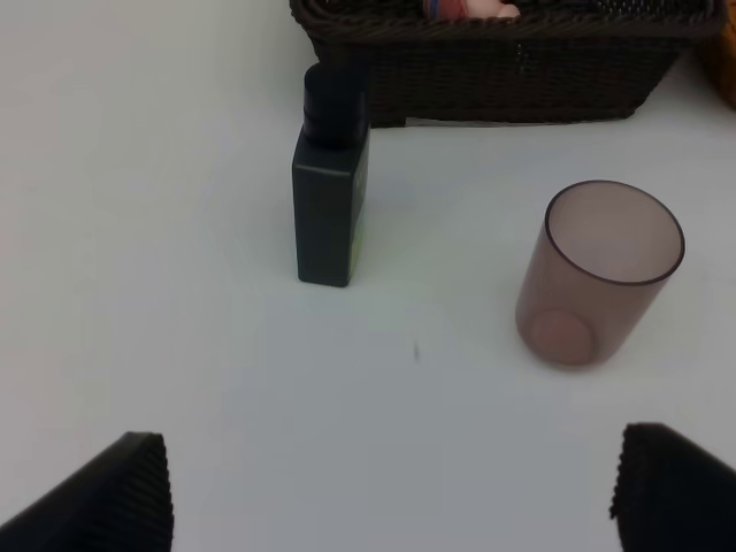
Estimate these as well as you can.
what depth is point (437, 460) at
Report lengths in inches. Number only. 14.8
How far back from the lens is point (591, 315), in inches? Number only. 14.4
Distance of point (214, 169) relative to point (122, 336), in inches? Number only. 6.0
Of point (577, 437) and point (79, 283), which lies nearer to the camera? point (577, 437)
